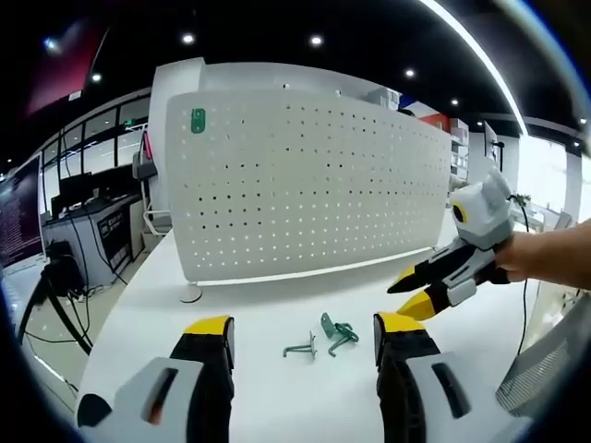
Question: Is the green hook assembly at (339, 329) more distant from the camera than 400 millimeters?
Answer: no

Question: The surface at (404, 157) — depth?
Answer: ~389 millimeters

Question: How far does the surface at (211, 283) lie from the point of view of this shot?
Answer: ~364 millimeters

